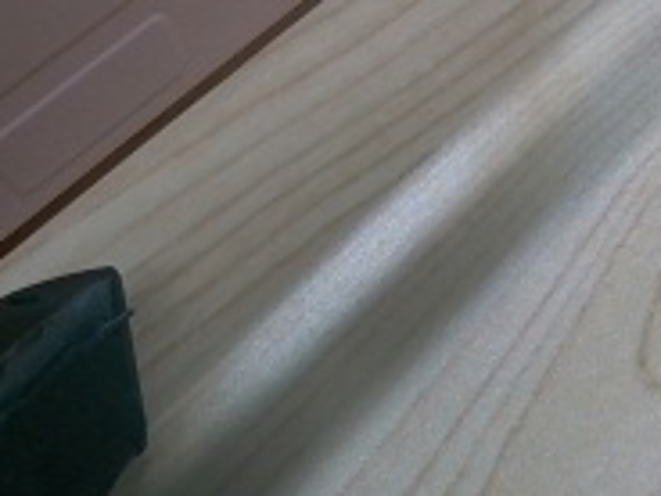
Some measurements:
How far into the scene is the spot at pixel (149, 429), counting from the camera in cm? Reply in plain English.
Its depth is about 10.0 cm.
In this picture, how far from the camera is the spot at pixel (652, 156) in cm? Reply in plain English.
Roughly 10.8 cm from the viewpoint.
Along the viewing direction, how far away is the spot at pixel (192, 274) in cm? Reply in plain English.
The spot at pixel (192, 274) sits about 10.9 cm away.
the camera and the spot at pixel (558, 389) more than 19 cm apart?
no
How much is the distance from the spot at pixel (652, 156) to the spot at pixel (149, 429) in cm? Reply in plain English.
I'd say 7.7 cm.
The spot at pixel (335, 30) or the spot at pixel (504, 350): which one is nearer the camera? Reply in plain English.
The spot at pixel (504, 350) is closest.
